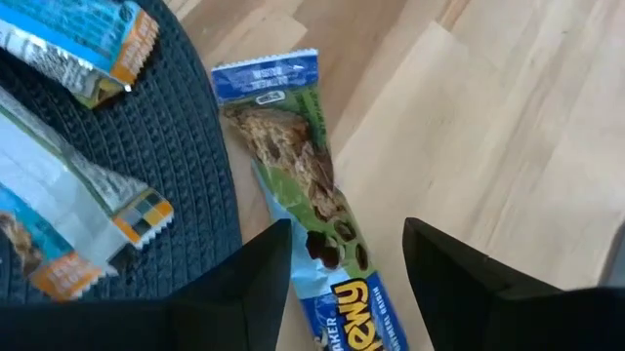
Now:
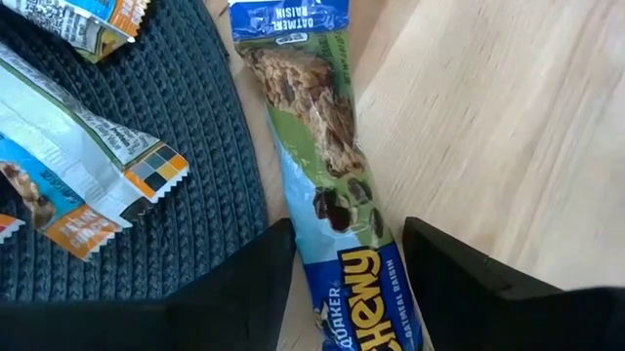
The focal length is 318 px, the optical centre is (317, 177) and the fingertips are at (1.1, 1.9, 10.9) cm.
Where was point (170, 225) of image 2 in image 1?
[150, 268]
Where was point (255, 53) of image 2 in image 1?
[239, 115]
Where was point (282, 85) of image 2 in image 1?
[268, 144]
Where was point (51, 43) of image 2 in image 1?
[46, 83]
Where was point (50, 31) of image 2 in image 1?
[51, 78]
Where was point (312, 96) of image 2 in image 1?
[295, 151]
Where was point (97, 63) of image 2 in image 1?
[92, 109]
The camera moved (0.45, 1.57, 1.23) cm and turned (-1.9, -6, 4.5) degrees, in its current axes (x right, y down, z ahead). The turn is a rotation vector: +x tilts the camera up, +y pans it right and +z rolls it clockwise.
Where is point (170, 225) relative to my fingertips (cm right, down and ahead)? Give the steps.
Same point in image 1: (150, 268)
Lens distortion: small
Corrected for the turn = (150, 268) rotated by (1.9, 6, -4.5) degrees = (198, 264)
Disparity in y = 264 − 225 = 39 px
Pixels from centre = 264 − 177 = 87 px
Depth = (focal length × move down − pixels from centre × move ahead) / disparity = (318 × 1.57 − 87 × 1.23) / 39 = (499.26 − 107.01) / 39 = 392.25 / 39 = 10.1 cm
Right of the camera = (x − centre x) × depth / focal length = (170 − 317) × 10.1 / 318 = -4.7 cm
Down from the camera = (y − centre y) × depth / focal length = (225 − 177) × 10.1 / 318 = 1.5 cm
From the fingertips = (right, down, depth) − fingertips = (-4.7, 1.5, 10.1) − (1.1, 1.9, 10.9) = (-5.8, -0.4, -0.8) cm
Between the fingers? no
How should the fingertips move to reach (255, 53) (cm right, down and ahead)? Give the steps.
Same point in image 1: (239, 115)
Lens distortion: small
Corrected for the turn = (239, 115) rotated by (1.9, 6, -4.5) degrees = (268, 110)
Disparity in y = 110 − 53 = 57 px
Pixels from centre = 110 − 177 = -67 px
Depth = (focal length × move down − pixels from centre × move ahead) / disparity = (318 × 1.57 − (-67) × 1.23) / 57 = (499.26 − (-82.41)) / 57 = 581.67 / 57 = 10.2 cm
Right of the camera = (x − centre x) × depth / focal length = (255 − 317) × 10.2 / 318 = -2.0 cm
Down from the camera = (y − centre y) × depth / focal length = (53 − 177) × 10.2 / 318 = -4.0 cm
From the fingertips = (right, down, depth) − fingertips = (-2.0, -4.0, 10.2) − (1.1, 1.9, 10.9) = (-3.1, -5.9, -0.7) cm
Between the fingers? no
